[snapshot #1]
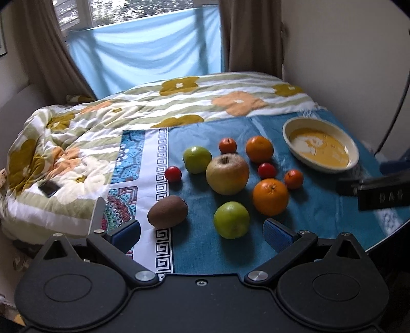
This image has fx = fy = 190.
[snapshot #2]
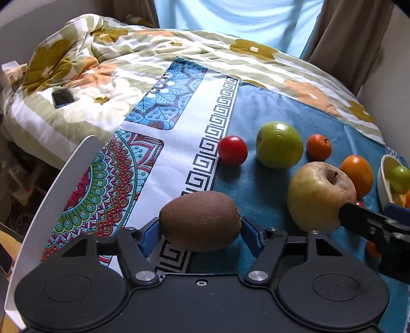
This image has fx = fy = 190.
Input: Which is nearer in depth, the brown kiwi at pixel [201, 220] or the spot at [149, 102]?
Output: The brown kiwi at pixel [201, 220]
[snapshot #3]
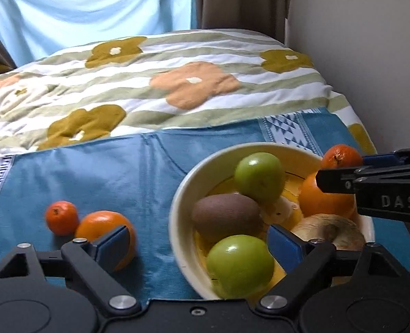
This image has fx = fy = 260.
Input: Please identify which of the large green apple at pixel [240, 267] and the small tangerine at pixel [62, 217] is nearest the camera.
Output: The large green apple
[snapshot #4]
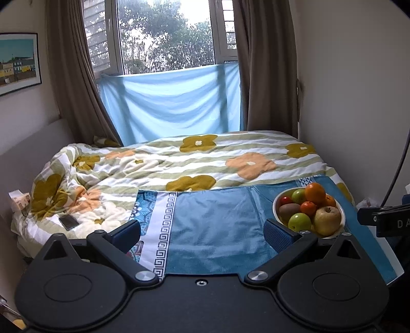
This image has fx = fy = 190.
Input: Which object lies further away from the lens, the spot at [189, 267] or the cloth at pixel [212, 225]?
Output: The cloth at pixel [212, 225]
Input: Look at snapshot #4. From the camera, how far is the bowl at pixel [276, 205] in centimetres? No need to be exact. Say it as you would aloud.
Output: Forty-six centimetres
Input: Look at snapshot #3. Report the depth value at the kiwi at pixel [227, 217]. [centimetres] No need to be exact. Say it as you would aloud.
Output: Twenty-two centimetres
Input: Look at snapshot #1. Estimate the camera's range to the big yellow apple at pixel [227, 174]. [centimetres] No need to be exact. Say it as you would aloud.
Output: Thirty centimetres
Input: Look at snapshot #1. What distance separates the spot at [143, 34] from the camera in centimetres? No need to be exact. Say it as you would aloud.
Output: One hundred nineteen centimetres
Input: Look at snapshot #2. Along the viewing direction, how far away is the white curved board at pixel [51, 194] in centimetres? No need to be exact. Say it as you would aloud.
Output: Twelve centimetres
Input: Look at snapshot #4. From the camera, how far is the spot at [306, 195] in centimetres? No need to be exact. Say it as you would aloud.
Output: Forty-two centimetres
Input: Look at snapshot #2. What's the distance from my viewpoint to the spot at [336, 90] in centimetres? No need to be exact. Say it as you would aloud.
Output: Eighty-two centimetres
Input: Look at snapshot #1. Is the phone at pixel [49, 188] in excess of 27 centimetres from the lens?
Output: Yes
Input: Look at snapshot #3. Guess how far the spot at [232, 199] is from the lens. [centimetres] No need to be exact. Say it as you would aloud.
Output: Twenty-three centimetres
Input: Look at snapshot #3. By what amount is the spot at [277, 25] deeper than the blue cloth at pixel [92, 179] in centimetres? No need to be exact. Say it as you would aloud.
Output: Ninety-six centimetres
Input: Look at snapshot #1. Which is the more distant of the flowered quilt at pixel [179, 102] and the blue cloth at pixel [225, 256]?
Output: The flowered quilt
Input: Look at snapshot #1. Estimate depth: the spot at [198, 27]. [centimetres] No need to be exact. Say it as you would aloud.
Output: One hundred twenty-four centimetres
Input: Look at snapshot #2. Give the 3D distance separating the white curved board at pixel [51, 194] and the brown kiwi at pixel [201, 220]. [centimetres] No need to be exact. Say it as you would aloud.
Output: Thirteen centimetres
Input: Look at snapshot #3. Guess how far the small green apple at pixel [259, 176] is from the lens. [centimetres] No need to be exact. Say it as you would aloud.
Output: Twenty-four centimetres
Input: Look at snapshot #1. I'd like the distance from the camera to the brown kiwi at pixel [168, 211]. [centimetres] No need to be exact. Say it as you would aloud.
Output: Twenty-nine centimetres
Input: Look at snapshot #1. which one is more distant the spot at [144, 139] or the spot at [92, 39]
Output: The spot at [92, 39]
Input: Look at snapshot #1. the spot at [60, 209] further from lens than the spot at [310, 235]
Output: Yes
